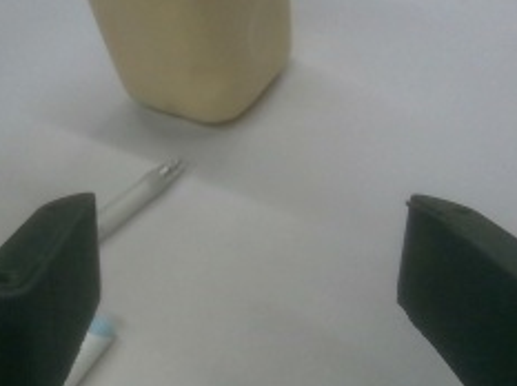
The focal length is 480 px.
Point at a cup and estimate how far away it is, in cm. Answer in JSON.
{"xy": [189, 16], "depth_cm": 21.0}
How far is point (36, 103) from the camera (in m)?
0.316
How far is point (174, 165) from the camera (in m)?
0.249
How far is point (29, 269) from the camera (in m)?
0.070
